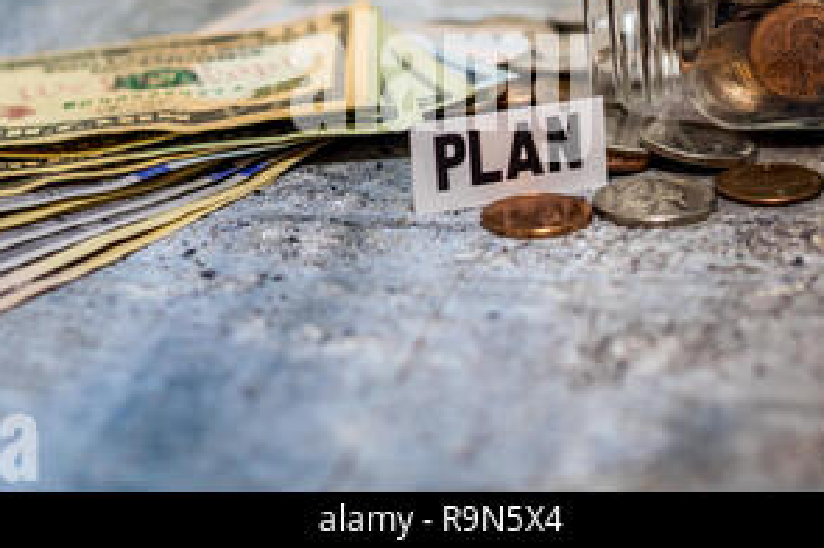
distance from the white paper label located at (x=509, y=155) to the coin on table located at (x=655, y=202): 0.029 metres
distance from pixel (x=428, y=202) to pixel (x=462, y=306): 0.040 metres
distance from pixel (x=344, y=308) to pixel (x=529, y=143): 0.057 metres
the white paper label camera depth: 0.380 metres
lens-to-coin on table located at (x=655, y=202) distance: 0.367 metres
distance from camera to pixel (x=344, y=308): 0.341 metres
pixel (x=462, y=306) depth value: 0.339 metres
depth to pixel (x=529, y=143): 0.381 metres
